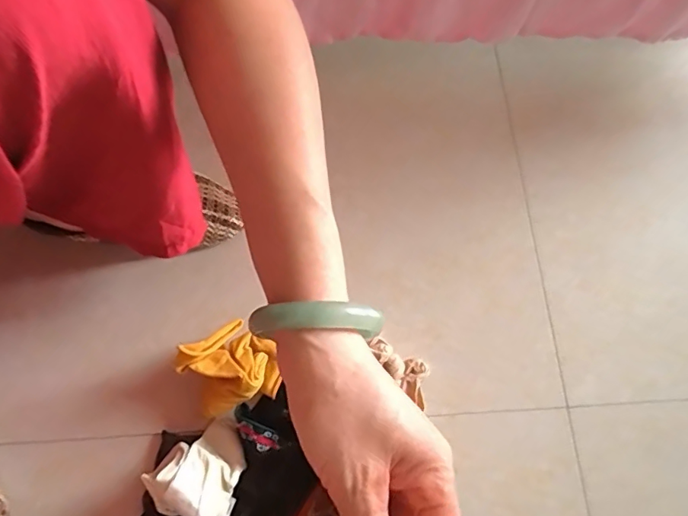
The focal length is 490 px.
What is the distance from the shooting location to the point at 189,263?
54.9cm

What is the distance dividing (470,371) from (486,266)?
0.11 m

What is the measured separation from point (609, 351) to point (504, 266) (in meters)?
0.13

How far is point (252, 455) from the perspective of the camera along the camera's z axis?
1.461 feet

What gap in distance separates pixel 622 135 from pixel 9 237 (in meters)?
0.70

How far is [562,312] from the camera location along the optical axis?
51.4cm

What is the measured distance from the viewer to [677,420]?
0.48m

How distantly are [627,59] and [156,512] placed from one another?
0.72 meters

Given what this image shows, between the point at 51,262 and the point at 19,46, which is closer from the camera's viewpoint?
the point at 19,46

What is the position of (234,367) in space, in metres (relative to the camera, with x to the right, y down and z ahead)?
(-0.099, 0.100, 0.449)

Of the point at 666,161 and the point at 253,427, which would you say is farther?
the point at 666,161

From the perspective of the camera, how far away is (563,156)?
1.866 feet

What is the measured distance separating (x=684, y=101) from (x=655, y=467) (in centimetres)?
42.9

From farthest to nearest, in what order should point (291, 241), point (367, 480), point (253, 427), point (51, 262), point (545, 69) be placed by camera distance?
1. point (545, 69)
2. point (51, 262)
3. point (253, 427)
4. point (291, 241)
5. point (367, 480)

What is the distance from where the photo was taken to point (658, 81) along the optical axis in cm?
61.5

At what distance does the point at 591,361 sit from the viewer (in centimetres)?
49.8

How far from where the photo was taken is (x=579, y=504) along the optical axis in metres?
0.46

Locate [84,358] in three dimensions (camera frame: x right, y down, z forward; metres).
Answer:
(-0.267, 0.103, 0.509)

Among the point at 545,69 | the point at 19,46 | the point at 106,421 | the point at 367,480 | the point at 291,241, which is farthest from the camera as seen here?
the point at 545,69

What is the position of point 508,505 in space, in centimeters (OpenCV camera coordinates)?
(15.2, 22.9, 45.7)

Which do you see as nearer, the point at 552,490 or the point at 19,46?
the point at 19,46

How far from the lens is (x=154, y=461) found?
0.46 m

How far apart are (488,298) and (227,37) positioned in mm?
375
